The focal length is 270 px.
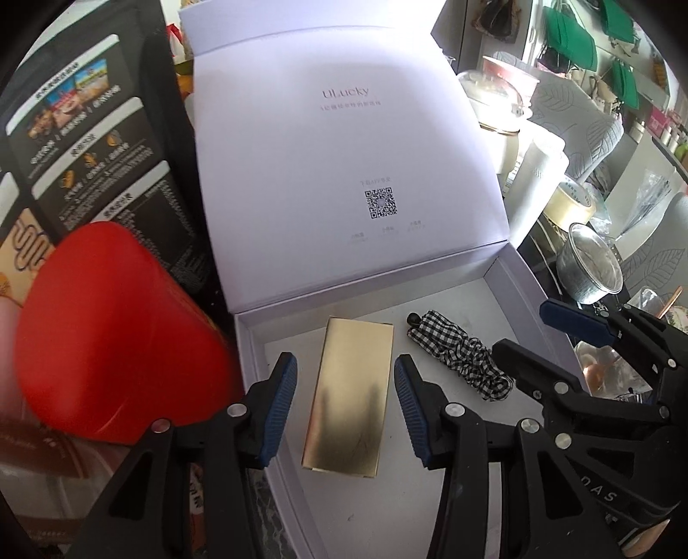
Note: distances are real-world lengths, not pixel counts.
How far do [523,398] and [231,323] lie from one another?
0.260m

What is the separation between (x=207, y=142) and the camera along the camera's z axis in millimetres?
140

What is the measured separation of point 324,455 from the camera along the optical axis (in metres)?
0.130

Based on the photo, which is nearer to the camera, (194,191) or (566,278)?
(194,191)

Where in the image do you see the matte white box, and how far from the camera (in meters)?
(512,275), 0.193 meters

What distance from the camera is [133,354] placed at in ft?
0.232

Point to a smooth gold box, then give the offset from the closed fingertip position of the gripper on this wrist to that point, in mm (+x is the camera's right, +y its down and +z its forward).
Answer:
[348, 398], offset (4, 29, 17)

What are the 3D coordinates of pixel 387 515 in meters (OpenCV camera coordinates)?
(0.032, 0.160, 0.136)

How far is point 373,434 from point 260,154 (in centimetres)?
18.5

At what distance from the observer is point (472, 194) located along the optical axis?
17.5 centimetres

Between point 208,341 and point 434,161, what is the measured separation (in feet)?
0.618

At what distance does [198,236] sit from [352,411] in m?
0.163

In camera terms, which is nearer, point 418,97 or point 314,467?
point 314,467

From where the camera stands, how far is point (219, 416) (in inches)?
2.89

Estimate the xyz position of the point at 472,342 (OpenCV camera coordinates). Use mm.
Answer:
(96, 38, 175)

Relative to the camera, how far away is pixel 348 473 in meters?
0.125

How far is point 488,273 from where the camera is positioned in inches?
8.75

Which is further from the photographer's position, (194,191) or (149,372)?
(194,191)

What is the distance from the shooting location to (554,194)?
26.5 centimetres
